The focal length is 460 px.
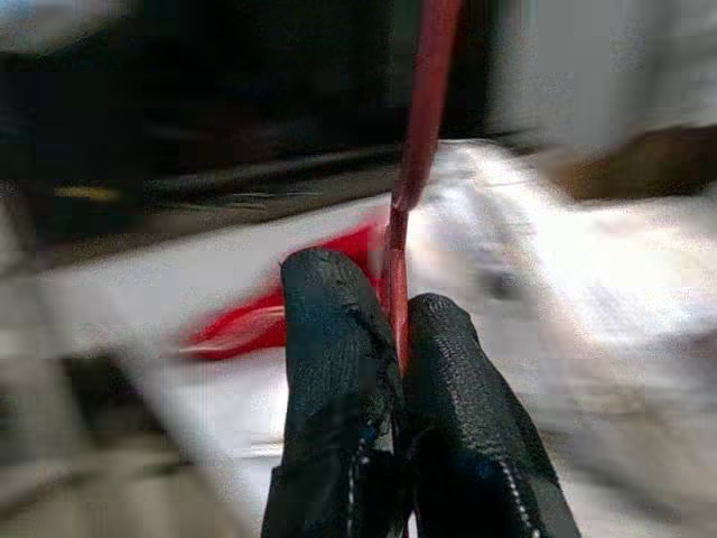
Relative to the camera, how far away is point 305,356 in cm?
6.7

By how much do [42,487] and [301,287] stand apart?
0.938 meters

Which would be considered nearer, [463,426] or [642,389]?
[463,426]

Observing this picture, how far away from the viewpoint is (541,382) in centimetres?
29.0

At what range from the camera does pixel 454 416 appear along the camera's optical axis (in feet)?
0.202

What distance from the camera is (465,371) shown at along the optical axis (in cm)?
6.8

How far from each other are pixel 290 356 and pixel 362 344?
0.041ft

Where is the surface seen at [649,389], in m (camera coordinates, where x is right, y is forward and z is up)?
(0.176, 0.274, -0.073)

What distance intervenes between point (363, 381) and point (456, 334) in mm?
23

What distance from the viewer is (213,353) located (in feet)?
1.342

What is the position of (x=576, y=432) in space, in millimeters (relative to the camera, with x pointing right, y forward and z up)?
(128, 266, -95)

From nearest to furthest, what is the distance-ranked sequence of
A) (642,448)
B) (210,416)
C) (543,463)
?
1. (543,463)
2. (642,448)
3. (210,416)

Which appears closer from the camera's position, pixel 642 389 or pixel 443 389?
pixel 443 389

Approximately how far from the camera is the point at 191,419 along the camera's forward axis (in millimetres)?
361

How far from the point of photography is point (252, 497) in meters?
0.278

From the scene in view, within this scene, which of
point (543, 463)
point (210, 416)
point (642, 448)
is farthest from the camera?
point (210, 416)

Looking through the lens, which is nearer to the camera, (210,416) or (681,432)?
(681,432)

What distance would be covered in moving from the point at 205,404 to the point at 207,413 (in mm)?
11

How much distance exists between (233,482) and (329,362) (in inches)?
10.56

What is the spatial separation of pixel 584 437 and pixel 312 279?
249mm

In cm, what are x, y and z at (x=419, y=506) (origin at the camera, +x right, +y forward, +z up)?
(0.9, 6.2, -3.2)

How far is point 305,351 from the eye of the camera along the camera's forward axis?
68 millimetres

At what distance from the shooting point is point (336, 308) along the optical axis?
7.1cm
